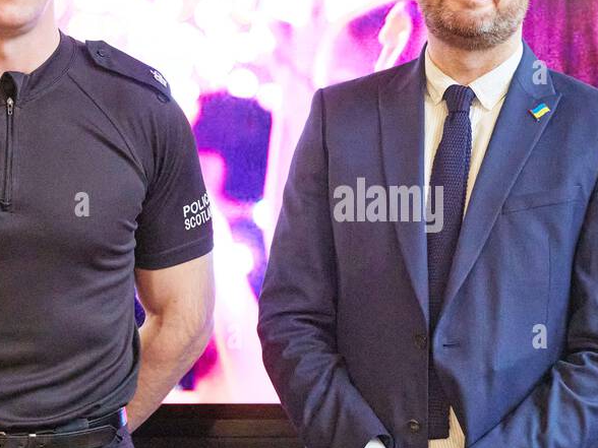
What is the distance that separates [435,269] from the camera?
80.8 inches

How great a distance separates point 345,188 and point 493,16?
0.39 m

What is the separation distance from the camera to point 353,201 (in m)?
2.11

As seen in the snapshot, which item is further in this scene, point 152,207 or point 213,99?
point 213,99

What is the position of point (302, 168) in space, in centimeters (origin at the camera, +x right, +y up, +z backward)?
(1, 10, -218)

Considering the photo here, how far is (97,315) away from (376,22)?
1.11 metres

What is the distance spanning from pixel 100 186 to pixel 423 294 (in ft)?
1.85

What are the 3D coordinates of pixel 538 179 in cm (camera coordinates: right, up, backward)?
(40, 8, -203)

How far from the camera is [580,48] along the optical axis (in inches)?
109

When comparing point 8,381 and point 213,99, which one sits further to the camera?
point 213,99

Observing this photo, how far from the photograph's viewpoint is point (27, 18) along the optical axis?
2.08m

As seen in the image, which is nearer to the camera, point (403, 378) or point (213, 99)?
point (403, 378)

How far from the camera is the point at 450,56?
2.15m

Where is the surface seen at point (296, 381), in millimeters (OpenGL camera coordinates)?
(-4, -267, -2055)

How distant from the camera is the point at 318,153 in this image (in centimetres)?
218

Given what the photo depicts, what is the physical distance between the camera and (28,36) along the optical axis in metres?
2.11

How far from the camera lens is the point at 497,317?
1997mm

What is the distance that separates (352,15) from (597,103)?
0.85m

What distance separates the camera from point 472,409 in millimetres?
1973

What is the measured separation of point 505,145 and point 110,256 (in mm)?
691

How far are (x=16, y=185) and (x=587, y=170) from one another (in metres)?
0.94
